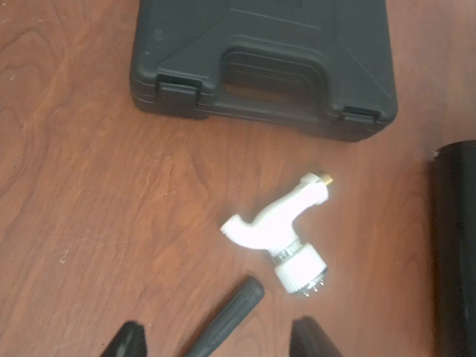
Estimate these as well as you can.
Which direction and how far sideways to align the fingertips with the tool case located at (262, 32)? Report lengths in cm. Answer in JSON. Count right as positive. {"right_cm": 3.4}
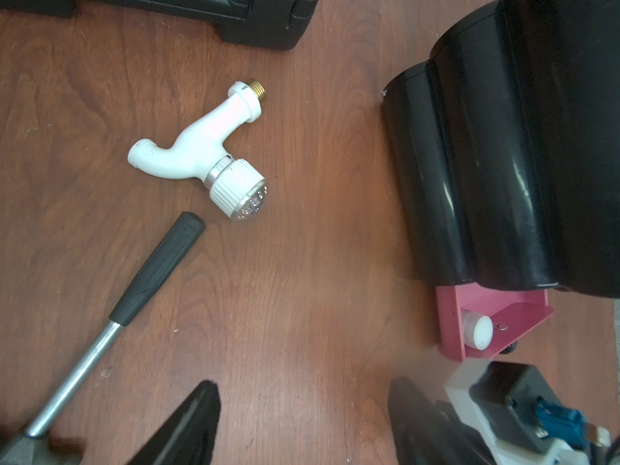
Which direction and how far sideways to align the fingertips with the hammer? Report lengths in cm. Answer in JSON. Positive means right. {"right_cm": -15.0}
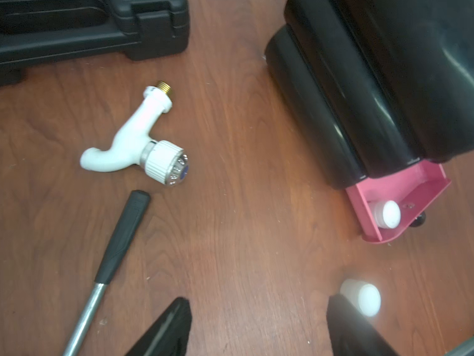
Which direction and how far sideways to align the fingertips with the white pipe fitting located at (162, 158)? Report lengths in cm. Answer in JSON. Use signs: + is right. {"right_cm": -9.1}
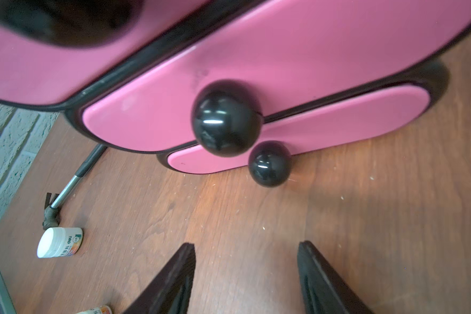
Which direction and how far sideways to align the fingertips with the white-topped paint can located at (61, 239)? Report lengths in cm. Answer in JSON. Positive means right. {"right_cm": -24.4}
